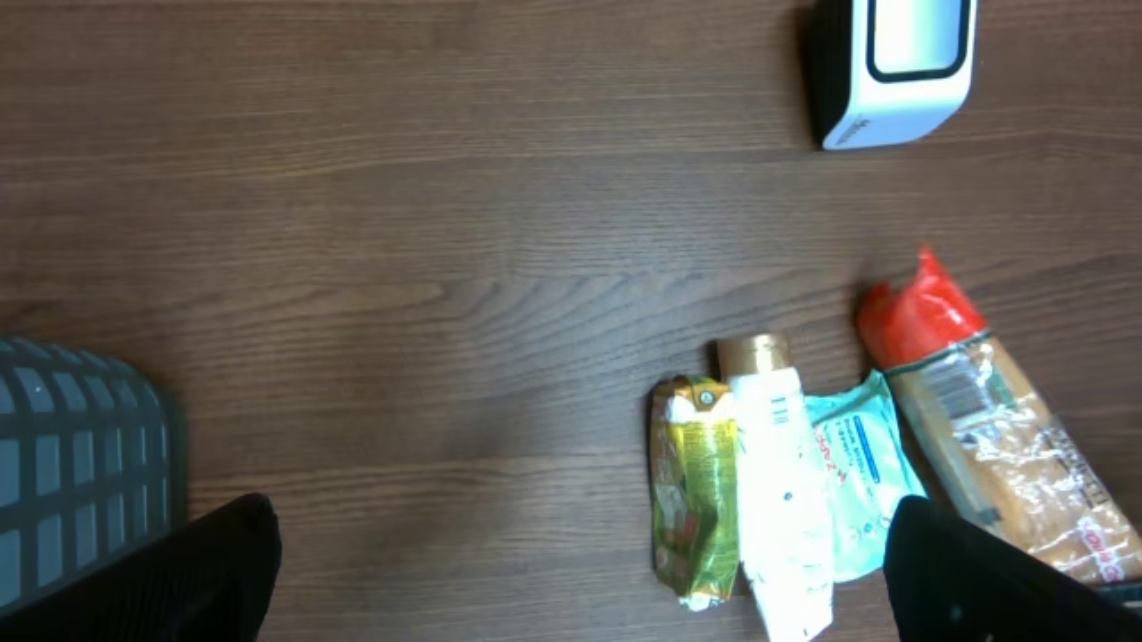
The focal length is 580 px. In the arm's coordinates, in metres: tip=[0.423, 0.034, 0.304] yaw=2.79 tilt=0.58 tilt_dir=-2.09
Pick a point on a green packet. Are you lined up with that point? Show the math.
Green packet: pixel (691, 411)
Spot straight below the gripper: (521, 421)
Error right in the picture ≈ 0.104 m
Error up in the picture ≈ 0.009 m
Picture right, in the arm's axes = (cos(yaw), sin(yaw)) = (cos(2.79), sin(2.79)) = (-0.939, 0.344)
Picture up, in the arm's axes = (-sin(yaw), cos(yaw)) = (-0.344, -0.939)
Move = error right × picture right + error up × picture up = 0.104 × (-0.939, 0.344) + 0.009 × (-0.344, -0.939) = (-0.101, 0.027) m
Goal = tip + move = (0.423, 0.034) + (-0.101, 0.027) = (0.322, 0.061) m
Distance to move = √((-0.101)² + 0.027²) = 0.105 m
Lined up (within 0.02 m)? 0.105 ≥ 0.02, so no
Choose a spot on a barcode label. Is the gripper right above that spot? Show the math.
Barcode label: pixel (950, 375)
Spot straight below the gripper: (521, 421)
Error right in the picture ≈ 0.287 m
Error up in the picture ≈ 0.034 m
Picture right, in the arm's axes = (cos(yaw), sin(yaw)) = (cos(2.79), sin(2.79)) = (-0.939, 0.344)
Picture up, in the arm's axes = (-sin(yaw), cos(yaw)) = (-0.344, -0.939)
Move = error right × picture right + error up × picture up = 0.287 × (-0.939, 0.344) + 0.034 × (-0.344, -0.939) = (-0.281, 0.067) m
Goal = tip + move = (0.423, 0.034) + (-0.281, 0.067) = (0.142, 0.101) m
Distance to move = √((-0.281)² + 0.067²) = 0.289 m
Lined up (within 0.02 m)? 0.289 ≥ 0.02, so no
